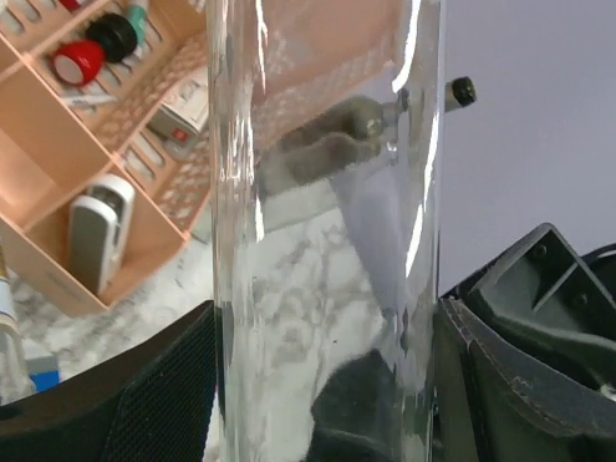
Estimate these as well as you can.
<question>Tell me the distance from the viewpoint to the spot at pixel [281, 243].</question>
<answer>It's roughly 11.8 cm from the lens.</answer>
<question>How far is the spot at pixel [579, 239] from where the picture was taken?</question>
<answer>Somewhere near 77.7 cm.</answer>
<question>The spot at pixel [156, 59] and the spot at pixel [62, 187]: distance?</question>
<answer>It's about 22.2 cm.</answer>
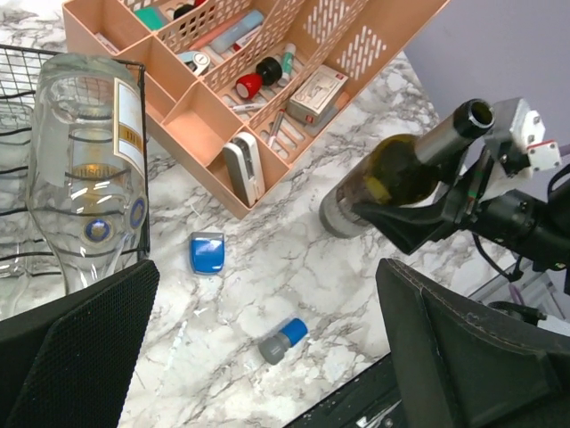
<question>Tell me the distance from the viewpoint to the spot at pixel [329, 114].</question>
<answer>It's roughly 64.1 cm from the lens.</answer>
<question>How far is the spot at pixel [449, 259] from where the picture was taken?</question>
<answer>Somewhere near 69.1 cm.</answer>
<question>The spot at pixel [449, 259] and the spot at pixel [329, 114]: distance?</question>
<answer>It's about 33.7 cm.</answer>
